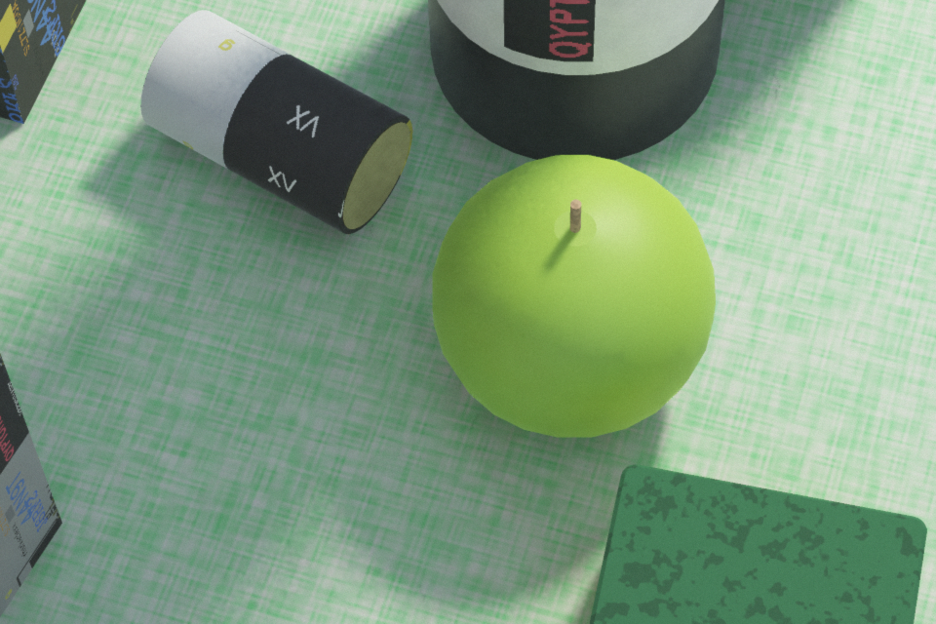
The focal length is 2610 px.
depth to the surface at (558,87) (cm): 64.0
the battery at (276,121) camera range (cm): 64.0
distance camera to the surface at (632,331) (cm): 58.5
the surface at (484,356) depth from viewpoint (cm): 59.3
sensor-to-surface at (631,119) distance (cm): 65.6
range the battery at (276,121) to the surface at (632,331) (cm): 11.2
